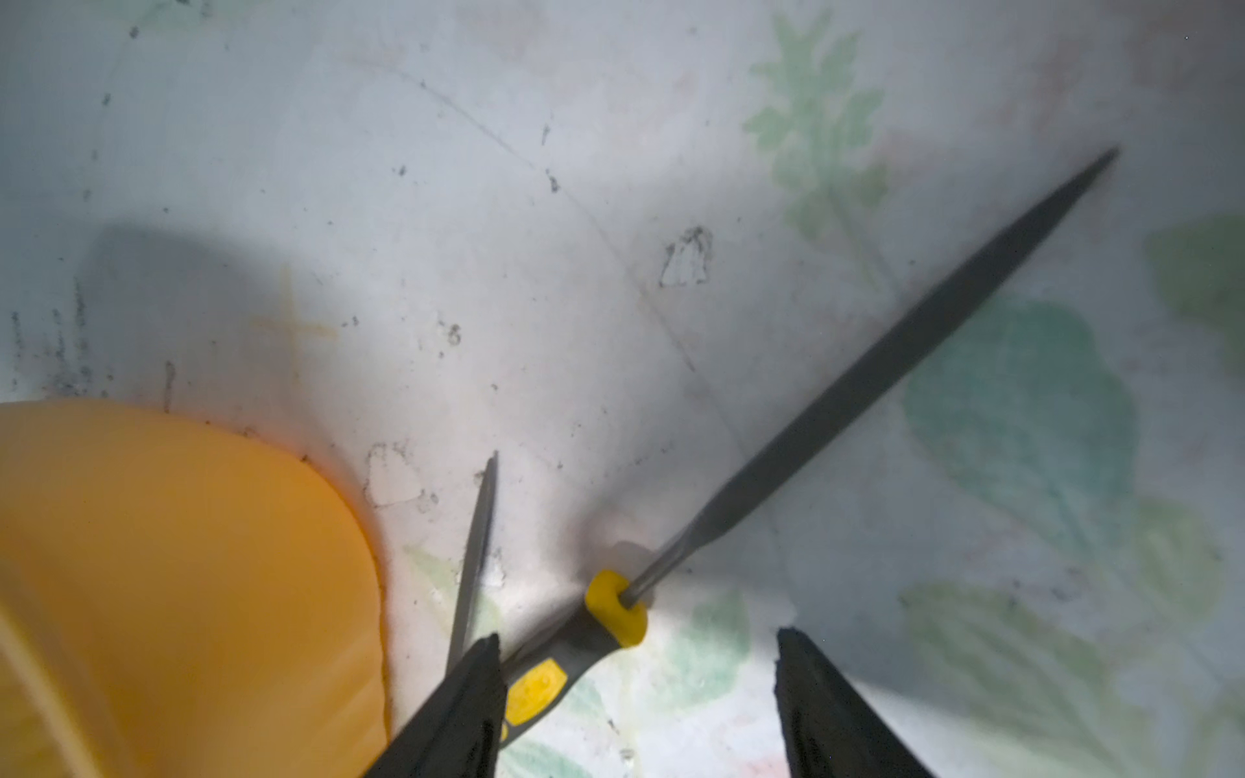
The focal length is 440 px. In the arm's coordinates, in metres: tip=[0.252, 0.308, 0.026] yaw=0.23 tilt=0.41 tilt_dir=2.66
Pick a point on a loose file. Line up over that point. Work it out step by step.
Loose file: pixel (875, 363)
Where the gripper would land: (642, 611)
Offset right in the picture ≈ 0.044 m
Offset up in the picture ≈ 0.058 m
Picture right, in the arm's axes = (cos(yaw), sin(yaw)) = (cos(0.23), sin(0.23)) = (0.974, 0.228)
Picture up, in the arm's axes = (-sin(yaw), cos(yaw)) = (-0.228, 0.974)
Move = offset right · picture right + offset up · picture up = 0.044 · (0.974, 0.228) + 0.058 · (-0.228, 0.974) = (0.030, 0.067) m
New position = tip + move = (0.252, 0.308) + (0.030, 0.067) = (0.282, 0.375) m
Length of the move = √(0.030² + 0.067²) = 0.073 m
Already lined up (within 0.02 m)? 0.073 ≥ 0.02, so no
